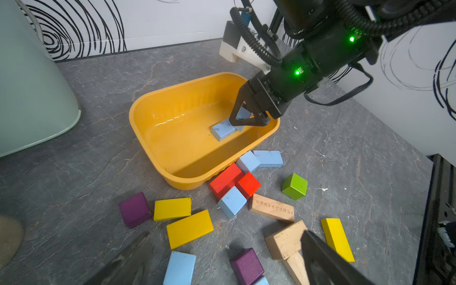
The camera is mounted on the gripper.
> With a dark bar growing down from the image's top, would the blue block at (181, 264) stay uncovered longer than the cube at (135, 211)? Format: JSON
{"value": "yes"}
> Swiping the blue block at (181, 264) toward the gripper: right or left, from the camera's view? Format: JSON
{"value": "right"}
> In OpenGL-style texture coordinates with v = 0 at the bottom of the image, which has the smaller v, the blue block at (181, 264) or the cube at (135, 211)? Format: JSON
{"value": "the blue block"}
